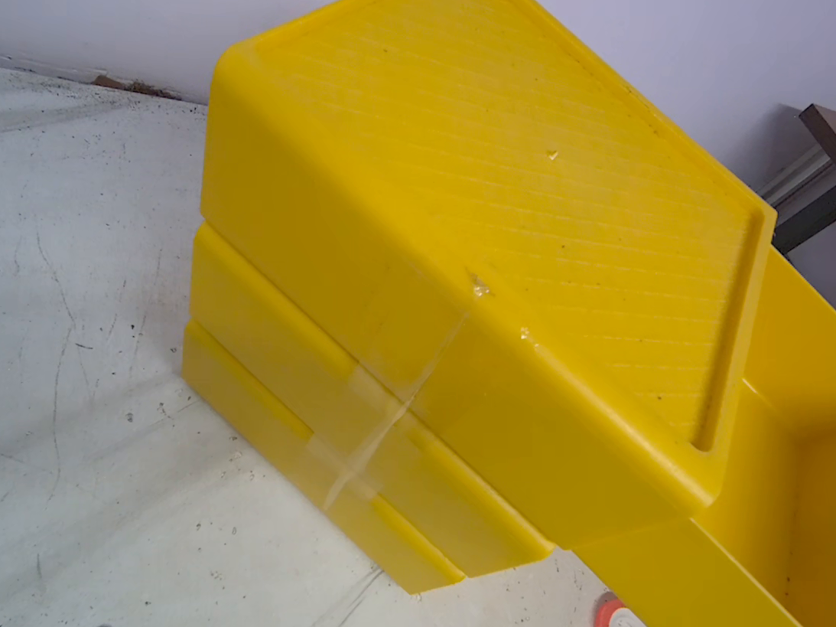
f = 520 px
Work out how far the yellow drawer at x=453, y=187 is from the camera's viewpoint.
About 18.0 centimetres
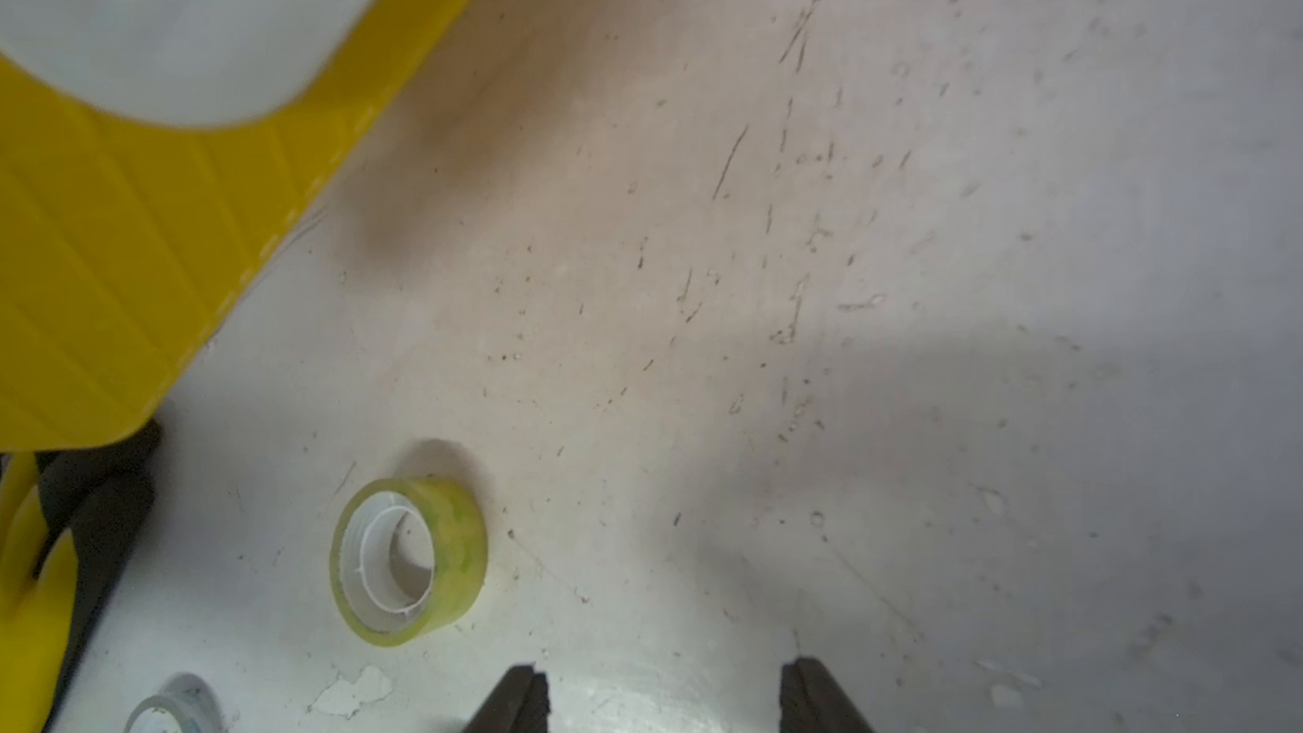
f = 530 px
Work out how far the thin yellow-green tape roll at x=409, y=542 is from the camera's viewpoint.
About 16.6 centimetres
